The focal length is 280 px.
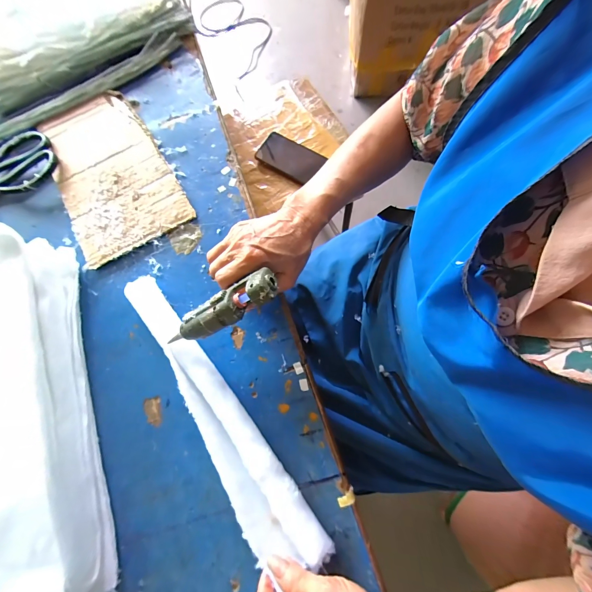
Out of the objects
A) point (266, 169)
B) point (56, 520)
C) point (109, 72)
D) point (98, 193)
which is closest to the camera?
point (56, 520)

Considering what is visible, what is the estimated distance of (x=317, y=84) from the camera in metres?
1.296

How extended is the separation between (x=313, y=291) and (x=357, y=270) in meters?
0.067

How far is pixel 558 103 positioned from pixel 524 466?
22.5 cm

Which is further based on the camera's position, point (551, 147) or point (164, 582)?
point (164, 582)

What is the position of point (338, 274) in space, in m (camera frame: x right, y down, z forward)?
(0.058, -0.029, 0.380)

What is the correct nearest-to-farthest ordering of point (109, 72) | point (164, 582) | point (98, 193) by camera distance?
point (164, 582) < point (98, 193) < point (109, 72)

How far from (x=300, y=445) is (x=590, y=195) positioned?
293 mm

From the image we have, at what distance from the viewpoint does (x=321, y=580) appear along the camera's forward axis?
0.722 ft

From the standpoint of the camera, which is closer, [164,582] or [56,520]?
[56,520]

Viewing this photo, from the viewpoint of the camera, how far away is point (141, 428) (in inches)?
11.89

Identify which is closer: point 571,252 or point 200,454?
point 571,252

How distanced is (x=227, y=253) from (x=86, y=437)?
0.244 meters

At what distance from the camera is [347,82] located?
4.164ft

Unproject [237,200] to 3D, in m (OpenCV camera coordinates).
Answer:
(-0.078, -0.126, 0.365)

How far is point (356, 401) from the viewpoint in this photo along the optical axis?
0.371 m

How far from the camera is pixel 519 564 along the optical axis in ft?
1.933

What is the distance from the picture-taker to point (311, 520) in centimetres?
25.8

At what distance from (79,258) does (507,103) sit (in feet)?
1.485

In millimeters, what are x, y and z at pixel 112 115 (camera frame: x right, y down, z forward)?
(-272, -267, 408)

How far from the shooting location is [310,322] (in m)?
0.388

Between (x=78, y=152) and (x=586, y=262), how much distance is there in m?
0.552

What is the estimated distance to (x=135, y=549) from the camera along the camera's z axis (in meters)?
0.273
